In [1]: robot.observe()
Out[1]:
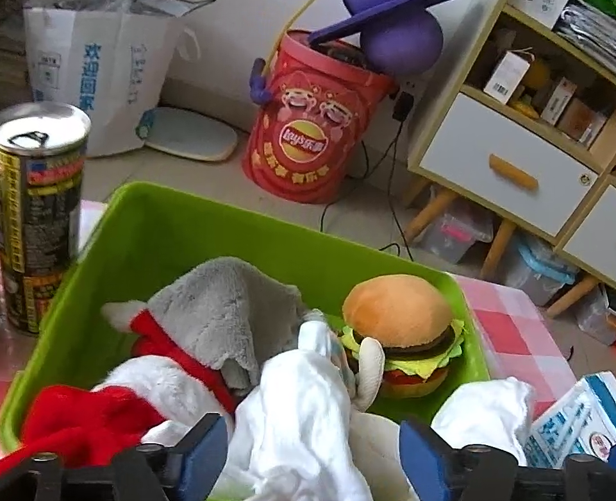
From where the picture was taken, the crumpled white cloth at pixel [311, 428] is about 18 centimetres away.
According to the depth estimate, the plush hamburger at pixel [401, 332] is 28 centimetres from the camera.
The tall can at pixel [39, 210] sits 21 centimetres from the camera.
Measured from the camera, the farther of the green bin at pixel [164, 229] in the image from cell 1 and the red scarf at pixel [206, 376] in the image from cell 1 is the green bin.
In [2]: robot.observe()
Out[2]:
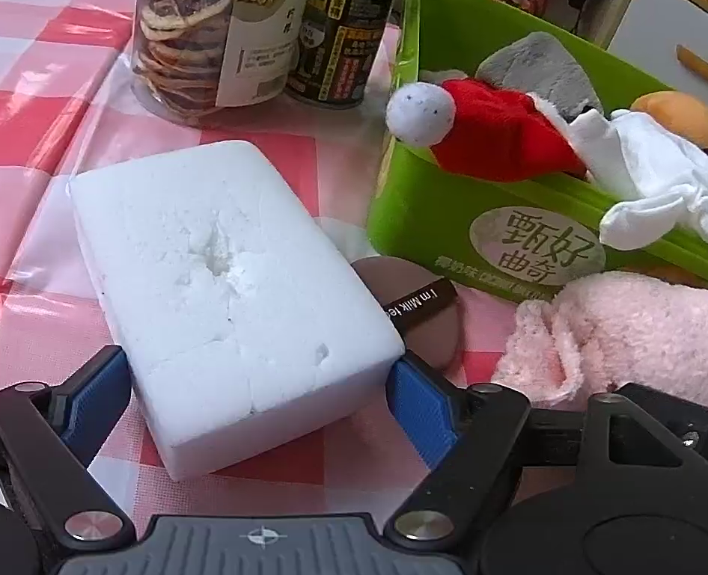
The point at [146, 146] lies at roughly 23 centimetres from the camera.
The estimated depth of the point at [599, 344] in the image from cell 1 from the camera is 115 centimetres.
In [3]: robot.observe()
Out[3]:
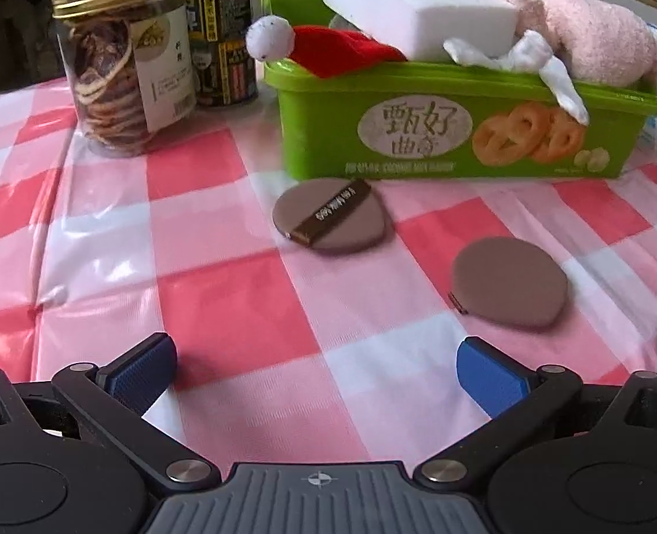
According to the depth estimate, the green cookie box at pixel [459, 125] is 21 centimetres from the camera.
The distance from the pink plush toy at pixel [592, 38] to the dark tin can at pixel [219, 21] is 23 centimetres.
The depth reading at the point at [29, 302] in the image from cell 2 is 16 centimetres.
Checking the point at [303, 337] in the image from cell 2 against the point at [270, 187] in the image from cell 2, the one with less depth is the point at [303, 337] in the image from cell 2.
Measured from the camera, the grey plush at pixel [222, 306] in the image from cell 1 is 23 centimetres away.
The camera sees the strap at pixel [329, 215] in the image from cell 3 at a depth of 19 centimetres.
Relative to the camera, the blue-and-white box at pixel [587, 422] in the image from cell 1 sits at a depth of 24 centimetres.
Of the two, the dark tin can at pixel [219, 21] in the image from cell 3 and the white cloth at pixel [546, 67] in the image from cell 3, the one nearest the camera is the white cloth.
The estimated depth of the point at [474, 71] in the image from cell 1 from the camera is 89 centimetres.
